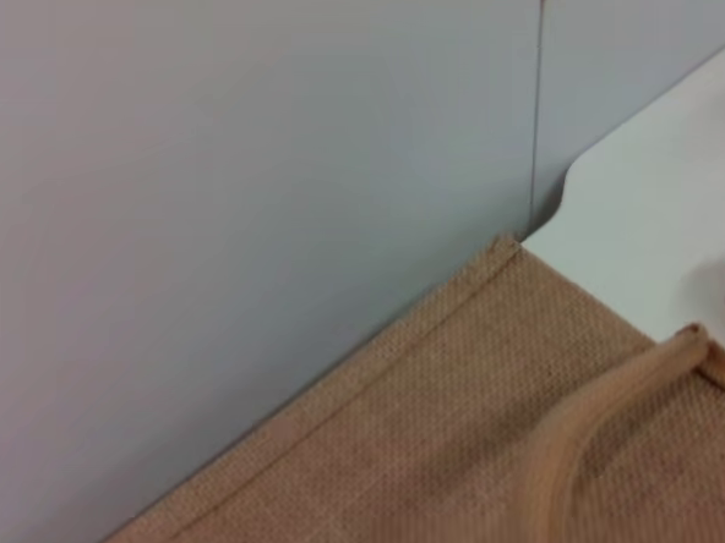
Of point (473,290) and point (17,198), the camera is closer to point (17,198).
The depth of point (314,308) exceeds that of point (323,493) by 5.8 cm.
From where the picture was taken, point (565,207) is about 39.5 cm away.
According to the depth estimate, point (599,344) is 31.0 cm from the camera.
